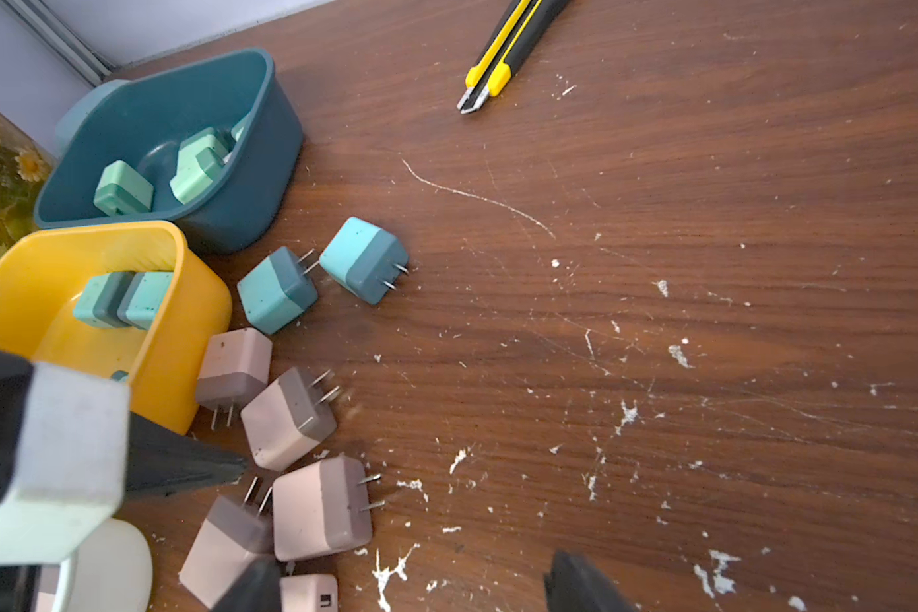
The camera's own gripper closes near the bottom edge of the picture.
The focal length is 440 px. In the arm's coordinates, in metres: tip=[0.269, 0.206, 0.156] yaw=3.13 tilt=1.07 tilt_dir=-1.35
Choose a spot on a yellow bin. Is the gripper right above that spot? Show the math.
Yellow bin: pixel (167, 379)
Going straight down, the gripper lands at: (520, 611)
Error right in the image: about -0.202 m
Error up in the image: about 0.121 m
Image right, in the arm's axes = (cos(yaw), sin(yaw)) = (cos(3.13), sin(3.13)) = (-1.000, 0.012)
Image up, in the arm's axes = (-sin(yaw), cos(yaw)) = (-0.012, -1.000)
Move = error right * image right + error up * image up = -0.202 * (-1.000, 0.012) + 0.121 * (-0.012, -1.000) = (0.201, -0.123) m
New position = tip + move = (0.269, 0.206) + (0.201, -0.123) = (0.470, 0.083) m
Length of the move = sqrt(0.201^2 + (-0.123)^2) = 0.236 m
Lined up (within 0.02 m)? 0.236 >= 0.02, so no
